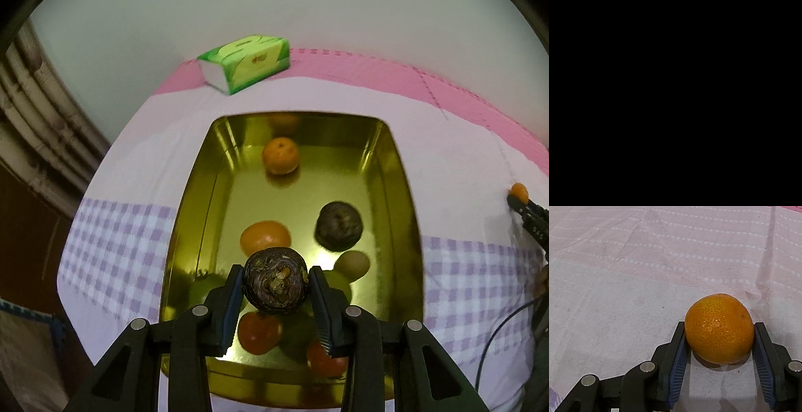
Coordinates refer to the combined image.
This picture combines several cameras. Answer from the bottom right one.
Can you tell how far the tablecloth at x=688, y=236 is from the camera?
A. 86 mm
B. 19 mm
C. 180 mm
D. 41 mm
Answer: C
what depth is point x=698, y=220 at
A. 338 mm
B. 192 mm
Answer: B
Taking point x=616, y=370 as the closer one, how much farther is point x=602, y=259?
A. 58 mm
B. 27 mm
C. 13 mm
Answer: A
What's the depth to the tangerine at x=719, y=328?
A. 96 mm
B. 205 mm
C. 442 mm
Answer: A
